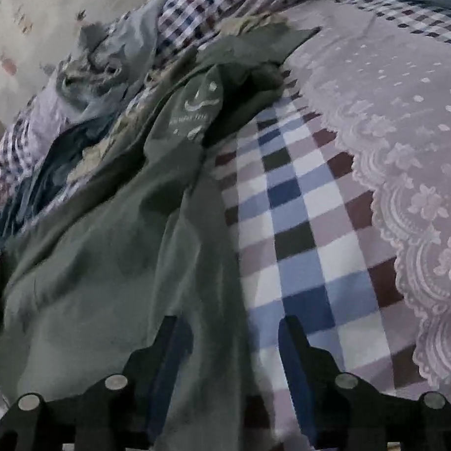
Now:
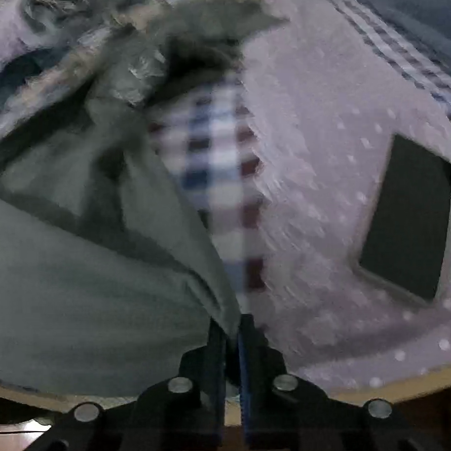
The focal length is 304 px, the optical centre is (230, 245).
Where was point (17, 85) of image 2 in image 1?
[75, 161]
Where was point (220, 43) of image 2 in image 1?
[265, 65]
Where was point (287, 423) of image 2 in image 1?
on the gripper
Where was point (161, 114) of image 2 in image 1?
[226, 144]
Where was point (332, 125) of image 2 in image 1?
[410, 101]
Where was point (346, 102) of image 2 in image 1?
[412, 78]
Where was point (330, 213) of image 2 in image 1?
[446, 189]
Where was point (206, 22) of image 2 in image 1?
[244, 52]
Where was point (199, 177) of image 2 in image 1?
[289, 191]
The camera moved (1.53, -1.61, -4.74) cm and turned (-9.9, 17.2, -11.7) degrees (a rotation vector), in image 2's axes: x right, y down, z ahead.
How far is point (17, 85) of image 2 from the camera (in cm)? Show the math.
In image 1: (75, 161)
Lens distortion: too large to triangulate
Depth by eye: about 47.6 cm
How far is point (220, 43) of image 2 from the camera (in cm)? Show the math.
In image 1: (265, 65)
Lens distortion: too large to triangulate
Depth by eye: about 40.0 cm
